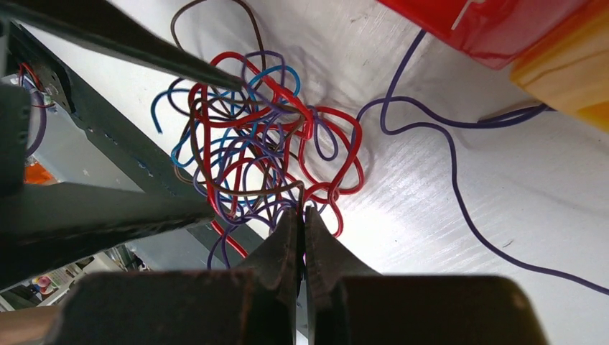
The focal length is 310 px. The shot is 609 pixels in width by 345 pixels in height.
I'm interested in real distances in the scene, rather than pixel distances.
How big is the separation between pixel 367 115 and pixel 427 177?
4.1cm

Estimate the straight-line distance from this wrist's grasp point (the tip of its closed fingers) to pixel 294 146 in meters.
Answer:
0.047

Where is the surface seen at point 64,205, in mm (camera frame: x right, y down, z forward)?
(-83, 11, 107)

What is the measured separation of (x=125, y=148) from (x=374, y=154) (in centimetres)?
31.5

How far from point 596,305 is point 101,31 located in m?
0.216

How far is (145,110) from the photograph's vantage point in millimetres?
270

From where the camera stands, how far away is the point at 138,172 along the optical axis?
37.8 centimetres

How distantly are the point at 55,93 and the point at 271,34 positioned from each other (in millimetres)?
345

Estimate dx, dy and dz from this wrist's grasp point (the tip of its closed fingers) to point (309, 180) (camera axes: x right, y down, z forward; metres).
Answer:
(0.006, -0.014, 0.042)

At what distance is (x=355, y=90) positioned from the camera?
140 millimetres

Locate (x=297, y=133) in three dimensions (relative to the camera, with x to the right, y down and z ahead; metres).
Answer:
(-0.002, -0.022, 0.167)

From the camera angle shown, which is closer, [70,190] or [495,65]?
[495,65]

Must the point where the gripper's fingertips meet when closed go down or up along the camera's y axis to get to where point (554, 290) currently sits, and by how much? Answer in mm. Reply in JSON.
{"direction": "down", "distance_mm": 36}

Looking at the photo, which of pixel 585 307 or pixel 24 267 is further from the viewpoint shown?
pixel 585 307

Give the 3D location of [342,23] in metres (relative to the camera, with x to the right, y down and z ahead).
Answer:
(0.017, -0.061, 0.125)

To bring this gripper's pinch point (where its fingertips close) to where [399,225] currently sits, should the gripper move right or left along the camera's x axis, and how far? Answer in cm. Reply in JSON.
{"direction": "right", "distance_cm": 5.6}

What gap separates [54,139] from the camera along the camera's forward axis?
0.545m

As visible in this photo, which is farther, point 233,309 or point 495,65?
point 495,65

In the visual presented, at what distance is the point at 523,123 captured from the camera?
10.8cm

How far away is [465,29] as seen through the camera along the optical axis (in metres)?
0.071

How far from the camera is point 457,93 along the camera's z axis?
0.380 ft

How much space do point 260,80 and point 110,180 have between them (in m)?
0.426

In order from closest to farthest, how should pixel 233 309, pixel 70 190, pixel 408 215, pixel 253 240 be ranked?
pixel 233 309, pixel 70 190, pixel 408 215, pixel 253 240

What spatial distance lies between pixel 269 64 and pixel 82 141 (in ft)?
1.366

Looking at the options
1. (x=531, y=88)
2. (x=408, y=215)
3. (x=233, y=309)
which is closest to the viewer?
(x=233, y=309)

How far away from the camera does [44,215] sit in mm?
97

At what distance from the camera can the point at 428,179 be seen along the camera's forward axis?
14.5 centimetres
